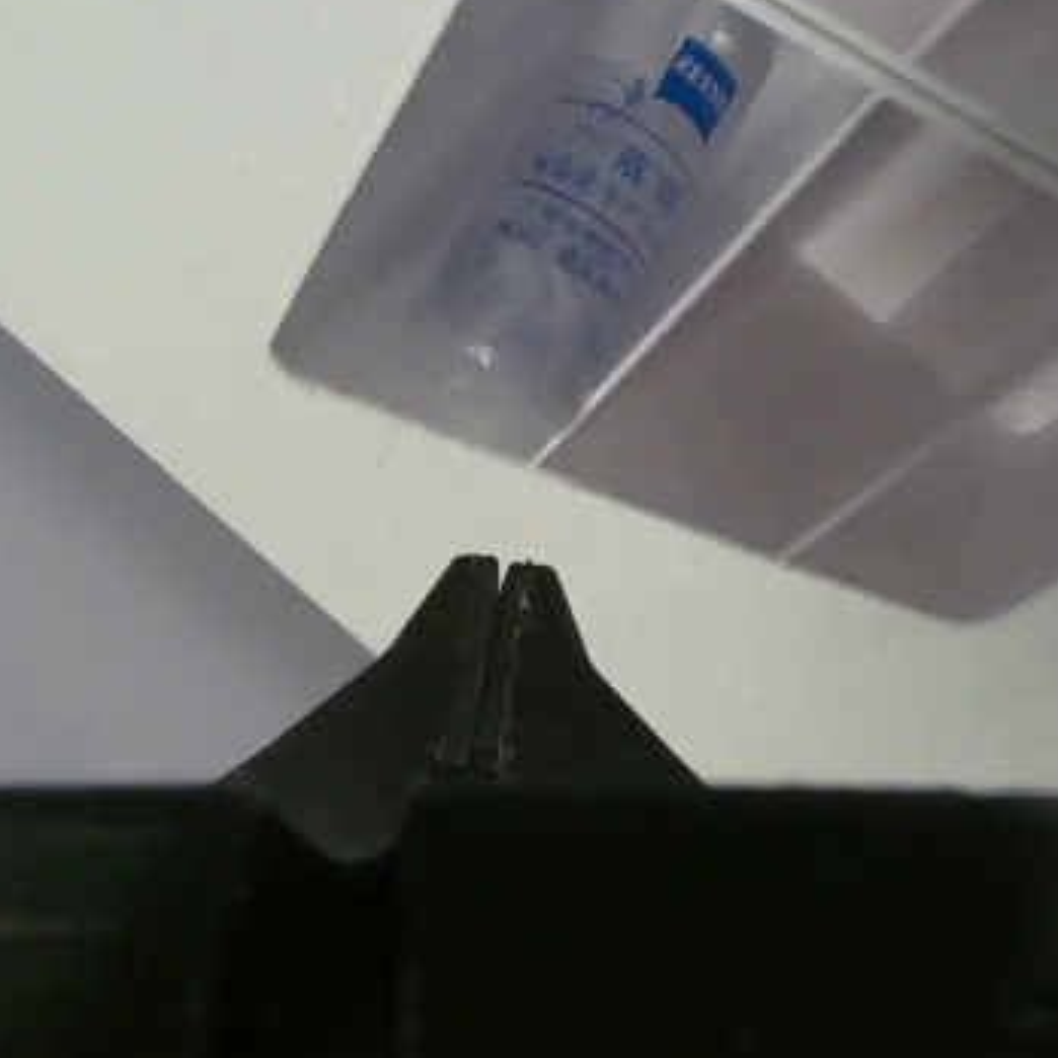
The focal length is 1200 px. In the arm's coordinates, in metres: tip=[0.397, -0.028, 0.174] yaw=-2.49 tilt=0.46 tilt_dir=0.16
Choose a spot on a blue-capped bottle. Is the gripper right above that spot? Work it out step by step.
Blue-capped bottle: at (588, 208)
Spot straight below the gripper: (662, 356)
Error right in the image ≈ -0.020 m
Error up in the image ≈ 0.014 m
Image right, in the arm's axes = (cos(yaw), sin(yaw)) = (cos(-2.49), sin(-2.49)) = (-0.795, -0.606)
Image up, in the arm's axes = (-sin(yaw), cos(yaw)) = (0.606, -0.795)
Move = error right × image right + error up × image up = -0.020 × (-0.795, -0.606) + 0.014 × (0.606, -0.795) = (0.024, 0.001) m
New position = tip + move = (0.397, -0.028) + (0.024, 0.001) = (0.421, -0.027) m
Length of the move = √(0.024² + 0.001²) = 0.024 m
Lined up (within 0.02 m)? 0.024 ≥ 0.02, so no
